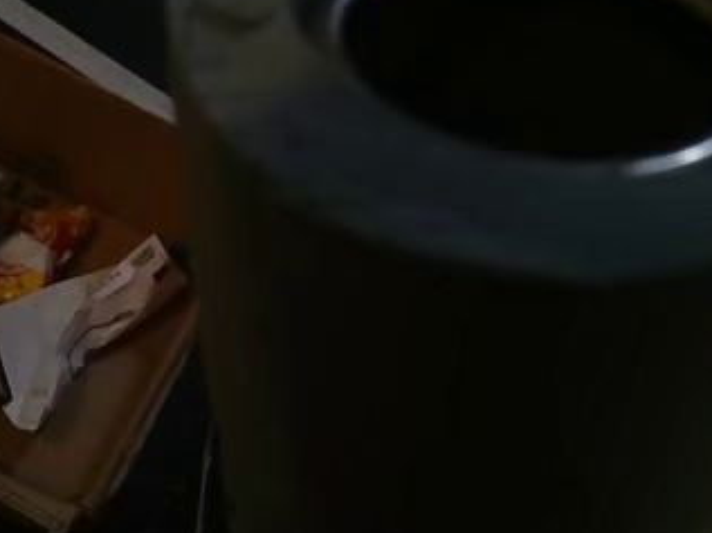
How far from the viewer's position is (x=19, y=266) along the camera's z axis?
0.704 metres

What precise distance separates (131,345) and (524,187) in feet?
2.305

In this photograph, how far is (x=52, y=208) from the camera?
2.450 ft

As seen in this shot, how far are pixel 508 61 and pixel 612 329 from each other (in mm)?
25

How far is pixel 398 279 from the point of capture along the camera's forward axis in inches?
1.90

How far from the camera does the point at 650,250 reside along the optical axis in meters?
0.046

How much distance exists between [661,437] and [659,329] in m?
0.016

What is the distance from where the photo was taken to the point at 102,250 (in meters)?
0.748

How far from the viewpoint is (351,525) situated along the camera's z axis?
2.60 inches

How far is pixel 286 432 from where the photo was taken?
0.062 metres

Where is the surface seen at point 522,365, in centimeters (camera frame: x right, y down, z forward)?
(0.9, 0.5, 5.1)

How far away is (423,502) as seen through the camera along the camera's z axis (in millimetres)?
62

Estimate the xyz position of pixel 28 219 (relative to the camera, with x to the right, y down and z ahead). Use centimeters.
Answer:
(-27.0, -3.9, 72.5)

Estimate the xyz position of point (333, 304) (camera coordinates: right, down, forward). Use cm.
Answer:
(-0.1, 0.2, 5.1)

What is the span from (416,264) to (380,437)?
0.058 feet

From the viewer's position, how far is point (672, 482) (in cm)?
7.1
